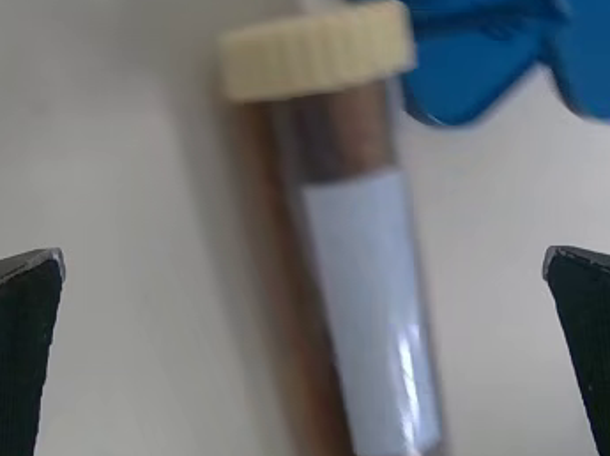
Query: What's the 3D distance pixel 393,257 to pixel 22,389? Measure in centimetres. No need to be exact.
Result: 7 centimetres
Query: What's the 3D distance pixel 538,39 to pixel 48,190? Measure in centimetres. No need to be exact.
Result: 9 centimetres
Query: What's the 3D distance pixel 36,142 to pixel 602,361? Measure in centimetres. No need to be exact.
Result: 9 centimetres
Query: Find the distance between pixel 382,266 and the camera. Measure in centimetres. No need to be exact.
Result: 13 centimetres
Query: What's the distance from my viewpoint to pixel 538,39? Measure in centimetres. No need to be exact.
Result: 13 centimetres
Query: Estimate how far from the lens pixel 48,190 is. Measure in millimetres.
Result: 118 millimetres
